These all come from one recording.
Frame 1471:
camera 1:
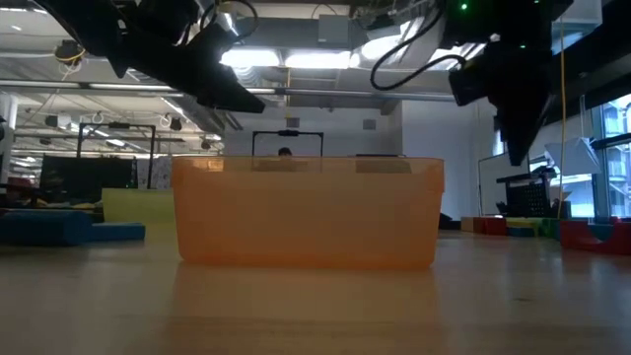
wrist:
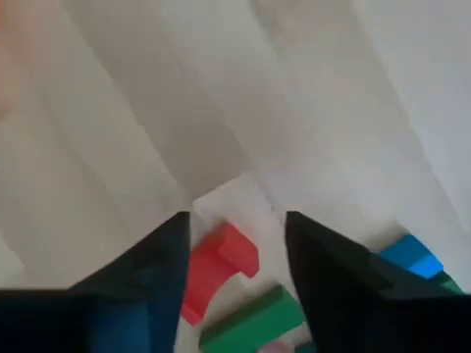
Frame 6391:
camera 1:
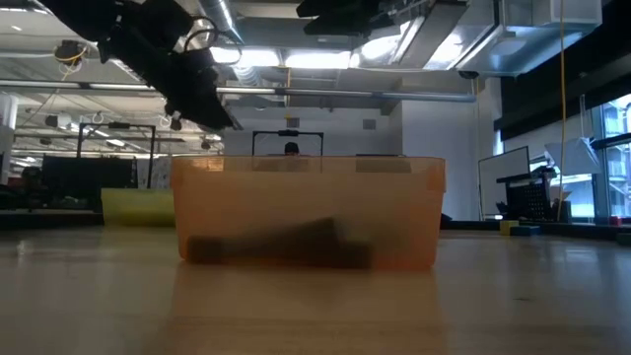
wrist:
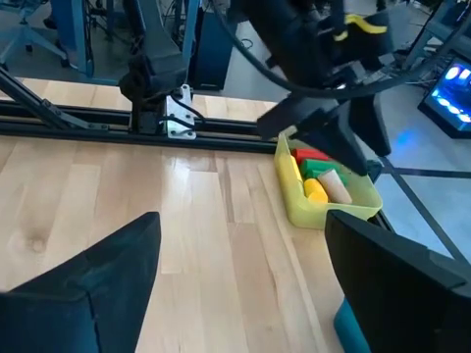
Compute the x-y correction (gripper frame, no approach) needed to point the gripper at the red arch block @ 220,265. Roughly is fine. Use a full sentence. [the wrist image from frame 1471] The sideways and vertical offset from the gripper's axis to the red arch block @ 220,265 is 0 inches left and 3 inches down.
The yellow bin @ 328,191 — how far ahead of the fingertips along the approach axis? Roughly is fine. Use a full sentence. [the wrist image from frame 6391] Along the gripper's pointing direction, the yellow bin @ 328,191 lies ahead of the fingertips by 15 inches.
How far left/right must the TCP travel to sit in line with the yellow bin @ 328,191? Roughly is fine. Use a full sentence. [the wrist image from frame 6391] The side-to-side move that centers the gripper on the yellow bin @ 328,191 is 7 inches right.
